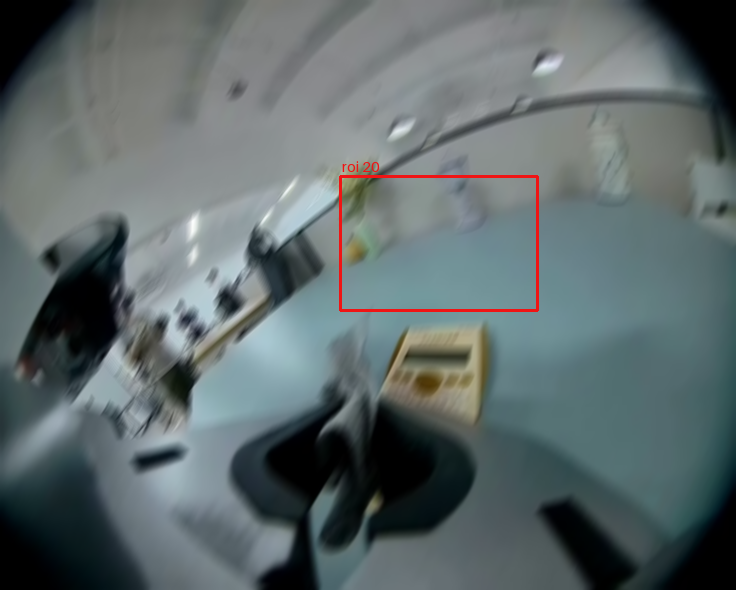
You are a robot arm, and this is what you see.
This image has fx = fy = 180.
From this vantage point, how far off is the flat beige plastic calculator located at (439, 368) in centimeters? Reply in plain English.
The picture puts the flat beige plastic calculator located at (439, 368) at a depth of 12.8 centimetres.
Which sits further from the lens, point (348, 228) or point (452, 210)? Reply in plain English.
In this photo, of point (452, 210) and point (348, 228), the more distant one is point (348, 228).
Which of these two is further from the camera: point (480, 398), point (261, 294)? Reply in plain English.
Seen from the camera, of point (480, 398) and point (261, 294) the further one is point (261, 294).
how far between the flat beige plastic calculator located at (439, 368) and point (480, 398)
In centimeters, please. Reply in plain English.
The vector from the flat beige plastic calculator located at (439, 368) to point (480, 398) has a length of 3.7 centimetres.
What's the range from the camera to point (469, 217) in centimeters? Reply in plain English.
Seen from the camera, point (469, 217) lies at a depth of 41.6 centimetres.
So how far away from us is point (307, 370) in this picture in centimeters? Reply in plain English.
From where the picture was taken, point (307, 370) is about 23.3 centimetres away.
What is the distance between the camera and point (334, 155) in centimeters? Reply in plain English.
Relative to the camera, point (334, 155) sits at a depth of 339.5 centimetres.
